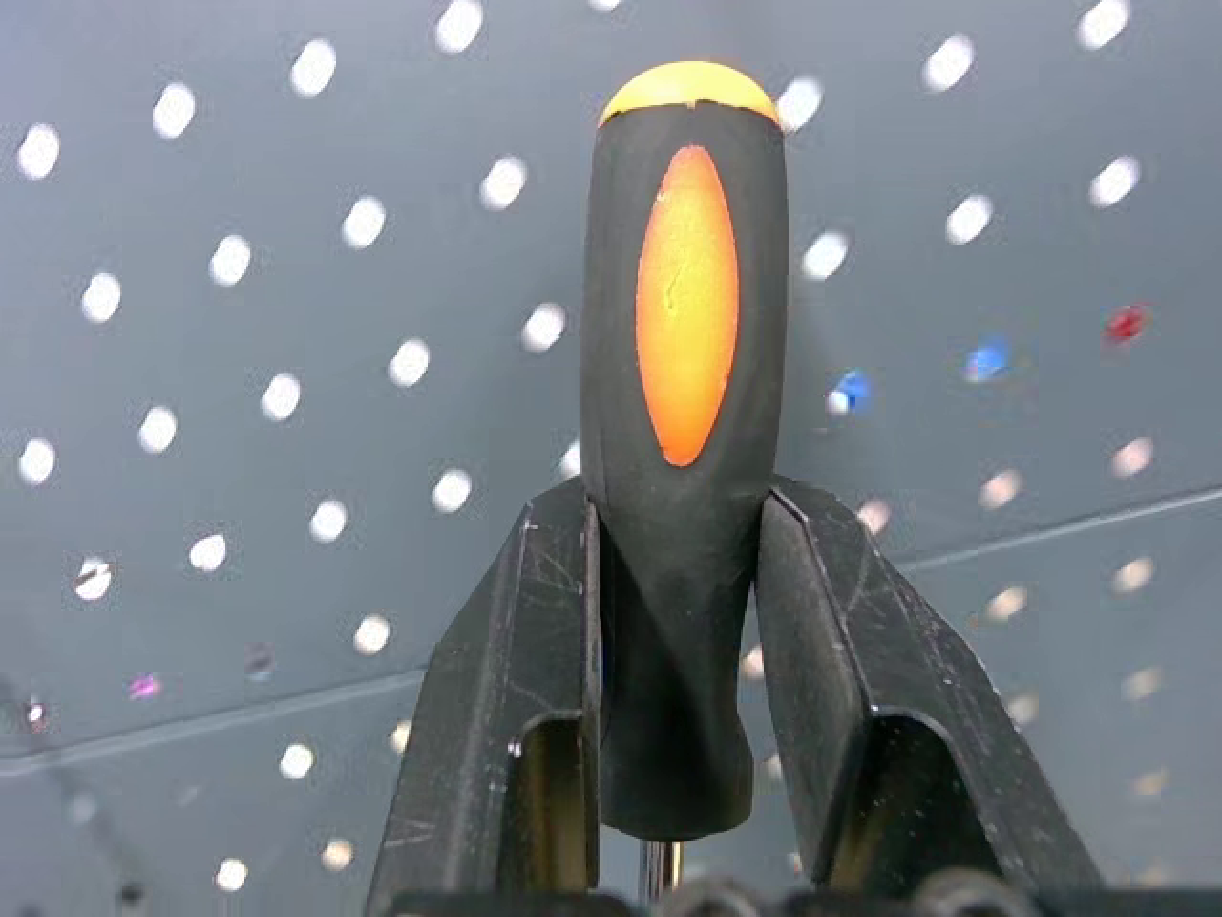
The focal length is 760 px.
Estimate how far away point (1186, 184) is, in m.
0.121
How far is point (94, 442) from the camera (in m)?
0.136
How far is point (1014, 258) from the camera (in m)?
0.124
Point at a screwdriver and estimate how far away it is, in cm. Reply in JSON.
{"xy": [690, 218], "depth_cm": 7.8}
